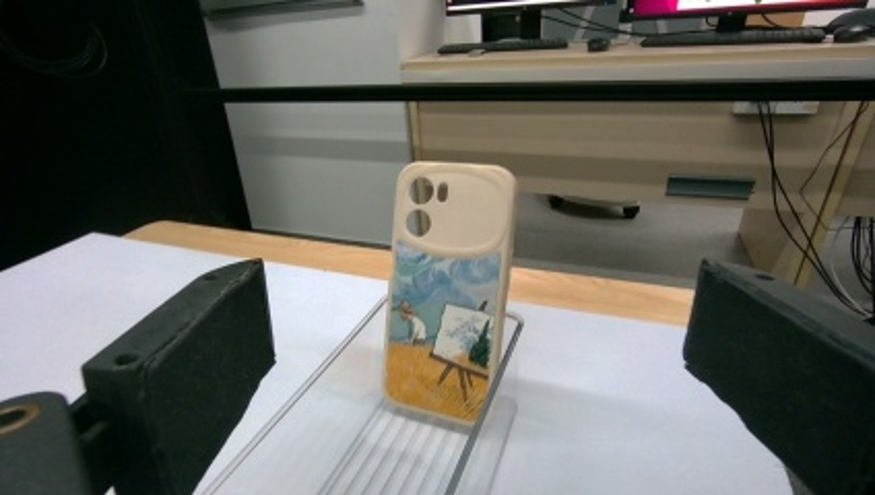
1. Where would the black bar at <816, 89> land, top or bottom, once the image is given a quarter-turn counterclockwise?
top
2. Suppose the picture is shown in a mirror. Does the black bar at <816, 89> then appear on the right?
no
